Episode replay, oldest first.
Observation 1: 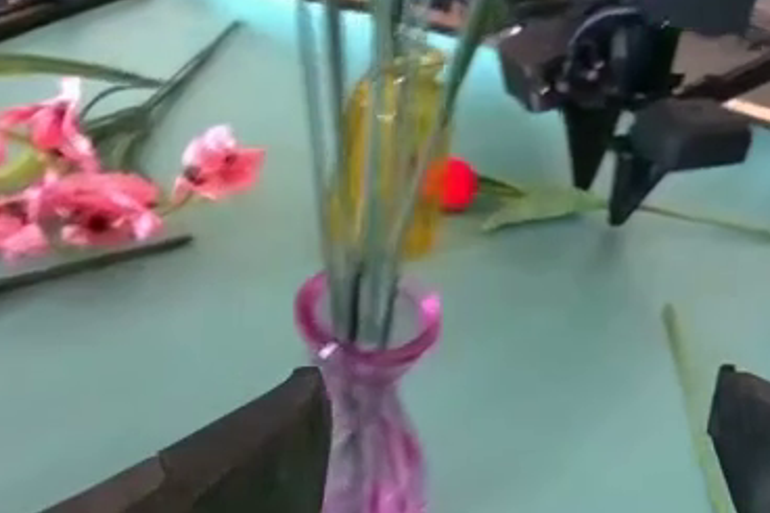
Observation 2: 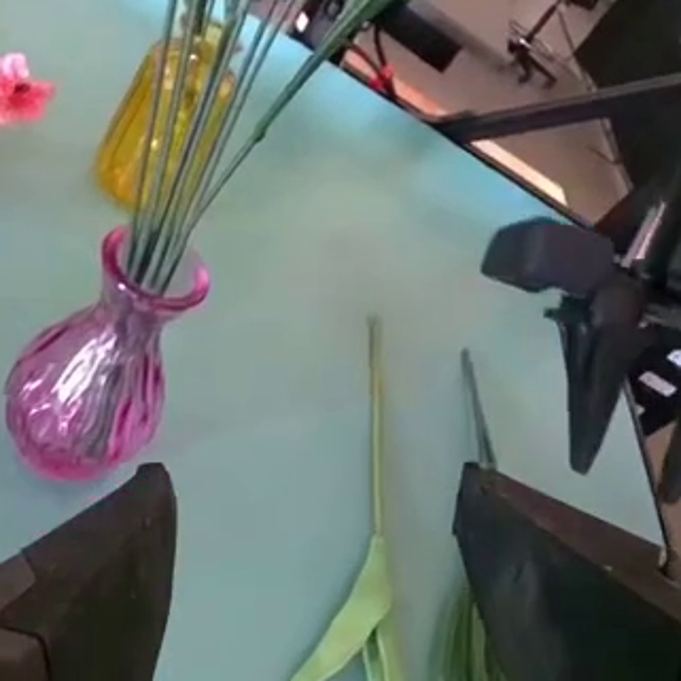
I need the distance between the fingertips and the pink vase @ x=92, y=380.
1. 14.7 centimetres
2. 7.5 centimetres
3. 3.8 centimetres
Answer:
1. 14.7 centimetres
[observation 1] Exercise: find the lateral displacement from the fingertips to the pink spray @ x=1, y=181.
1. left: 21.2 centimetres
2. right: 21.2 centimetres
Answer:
1. left: 21.2 centimetres
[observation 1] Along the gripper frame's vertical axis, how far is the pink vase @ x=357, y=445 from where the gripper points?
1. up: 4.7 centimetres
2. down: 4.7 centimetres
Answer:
2. down: 4.7 centimetres
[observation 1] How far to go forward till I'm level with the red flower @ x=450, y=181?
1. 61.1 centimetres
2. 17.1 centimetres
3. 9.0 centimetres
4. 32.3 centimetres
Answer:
4. 32.3 centimetres
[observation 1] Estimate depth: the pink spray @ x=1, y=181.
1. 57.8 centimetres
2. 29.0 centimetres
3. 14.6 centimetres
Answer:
2. 29.0 centimetres
